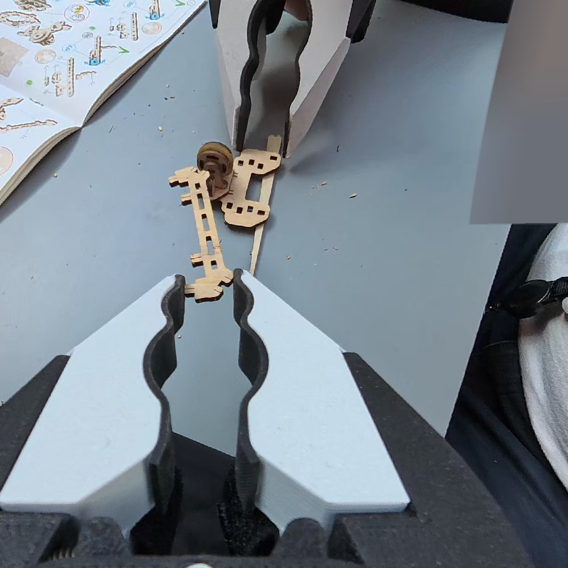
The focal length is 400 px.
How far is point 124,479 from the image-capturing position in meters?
0.061

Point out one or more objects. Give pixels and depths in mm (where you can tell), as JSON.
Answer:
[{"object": "bench", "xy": [45, 351]}, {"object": "bracket plate", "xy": [250, 187], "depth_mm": 249}, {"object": "slotted strip", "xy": [206, 220]}, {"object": "round hub", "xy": [213, 159], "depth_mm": 223}]

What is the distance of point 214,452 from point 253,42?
21.9cm

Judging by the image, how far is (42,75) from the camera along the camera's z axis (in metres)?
0.261

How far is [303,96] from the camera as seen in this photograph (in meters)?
0.232

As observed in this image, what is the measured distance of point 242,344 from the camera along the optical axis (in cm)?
10.7

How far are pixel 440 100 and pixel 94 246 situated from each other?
0.247 m

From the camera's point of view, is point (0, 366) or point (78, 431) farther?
point (0, 366)

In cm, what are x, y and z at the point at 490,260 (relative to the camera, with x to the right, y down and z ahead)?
(11.0, -1.1, 24.7)

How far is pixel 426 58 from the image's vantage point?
1.041 ft

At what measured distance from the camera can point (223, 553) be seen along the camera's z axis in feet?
0.515

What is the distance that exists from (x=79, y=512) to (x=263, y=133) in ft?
0.827

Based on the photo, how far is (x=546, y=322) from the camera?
32.4 cm

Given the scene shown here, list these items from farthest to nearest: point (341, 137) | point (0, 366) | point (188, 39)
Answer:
point (188, 39)
point (341, 137)
point (0, 366)

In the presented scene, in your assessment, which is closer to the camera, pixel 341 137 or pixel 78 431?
pixel 78 431

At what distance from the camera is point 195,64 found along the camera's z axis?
0.955 ft

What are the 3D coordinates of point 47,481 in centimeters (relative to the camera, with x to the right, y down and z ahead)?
(-4.0, 3.3, 5.8)

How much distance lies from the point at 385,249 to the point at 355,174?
54 millimetres
